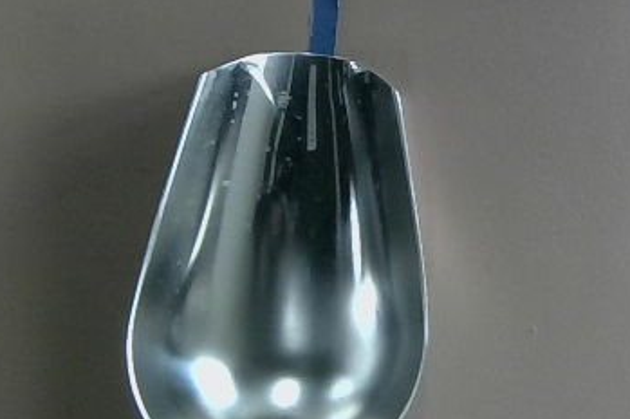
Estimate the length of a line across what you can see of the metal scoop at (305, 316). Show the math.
Physical size ≈ 9.9 cm
Endpoints: (141, 273), (423, 348)
Size in pixels = √((423 − 141)² + (348 − 273)²) = 292 px
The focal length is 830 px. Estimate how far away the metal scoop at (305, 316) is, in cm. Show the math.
Distance = focal length × physical size ÷ size in pixels = 830 × 9.9 ÷ 292 = 28.1 cm
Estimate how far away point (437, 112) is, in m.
0.314
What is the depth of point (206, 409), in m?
0.280
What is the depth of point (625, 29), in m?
0.315
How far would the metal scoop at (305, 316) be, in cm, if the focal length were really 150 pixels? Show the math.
Distance = focal length × physical size ÷ size in pixels = 150 × 9.9 ÷ 292 = 5.1 cm
